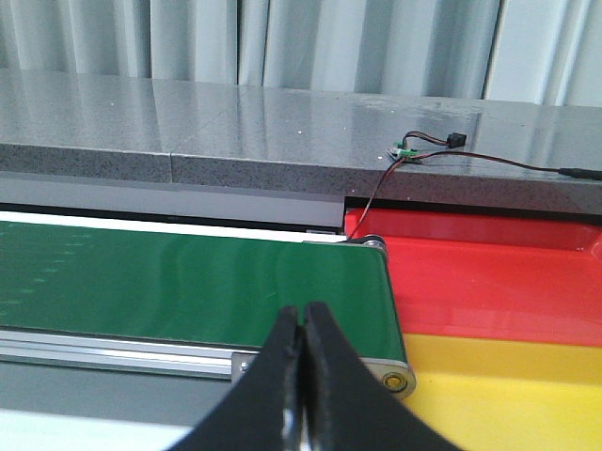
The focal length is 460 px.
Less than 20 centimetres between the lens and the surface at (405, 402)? No
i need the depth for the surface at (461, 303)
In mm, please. Roughly 471 millimetres from the viewpoint.
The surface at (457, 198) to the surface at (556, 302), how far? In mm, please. Around 159 millimetres.
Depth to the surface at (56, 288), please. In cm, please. Roughly 34.5 centimetres from the viewpoint.
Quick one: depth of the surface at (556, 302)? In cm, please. Its depth is about 48.2 centimetres.
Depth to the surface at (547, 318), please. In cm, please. Roughly 45.4 centimetres.
